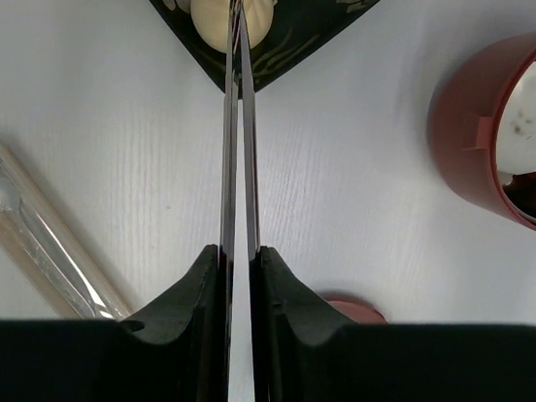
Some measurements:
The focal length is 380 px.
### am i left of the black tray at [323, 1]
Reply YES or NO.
YES

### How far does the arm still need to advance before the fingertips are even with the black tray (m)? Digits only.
0.224

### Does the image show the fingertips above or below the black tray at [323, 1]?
below

